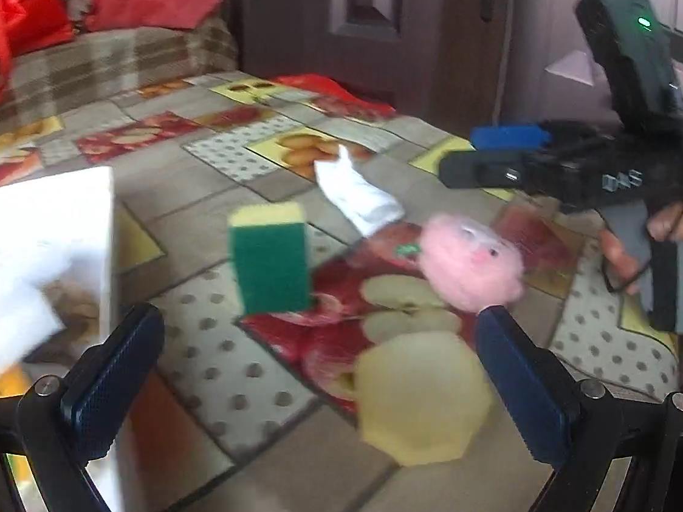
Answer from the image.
Q1. Say the pink plush keychain is blown rightward. Does it drift toward the edge or the middle of the image?
A. the edge
B. the middle
A1. A

Q2. If the image is turned a quarter turn clockwise, does the yellow-green sponge end up higher or lower than the pink plush keychain?
A. lower
B. higher
A2. B

